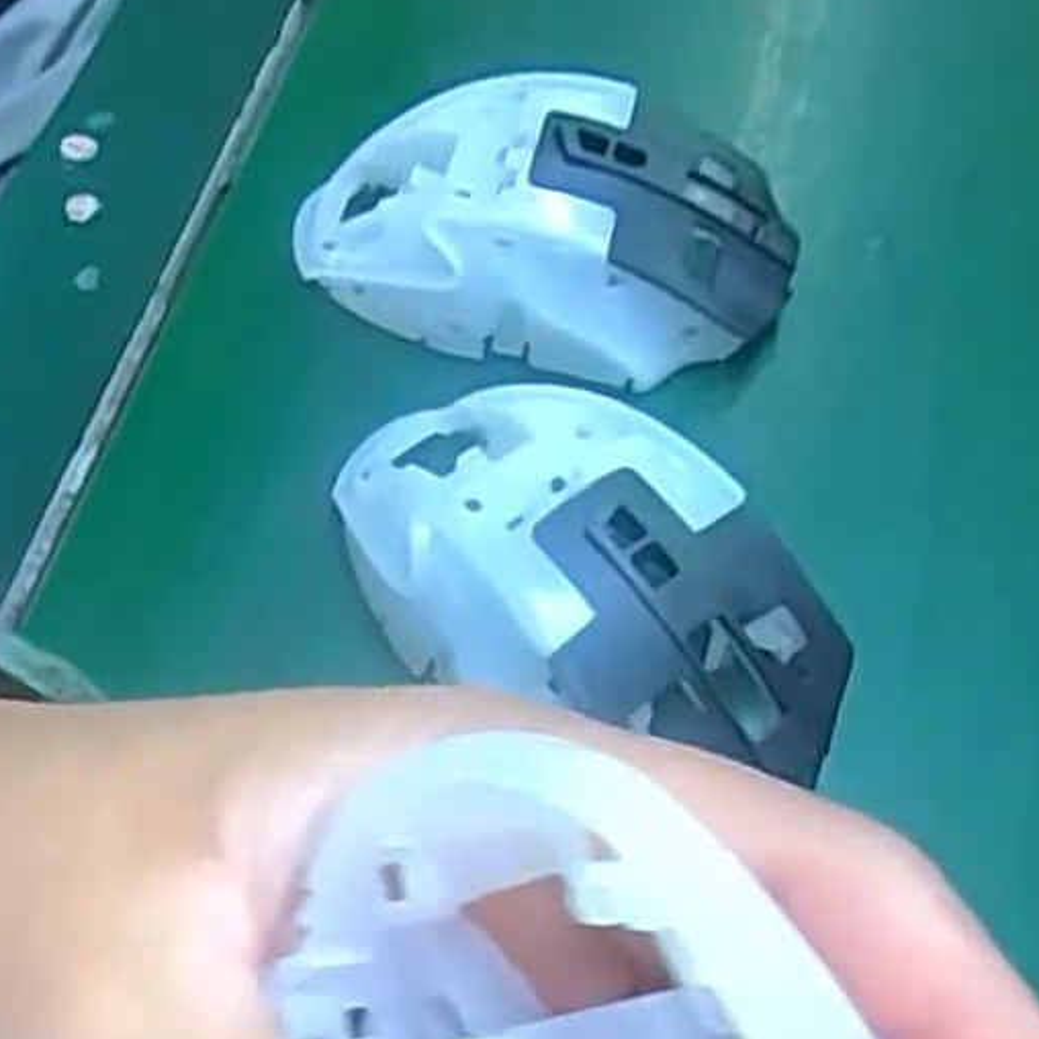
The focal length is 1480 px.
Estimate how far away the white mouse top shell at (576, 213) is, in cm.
34.3
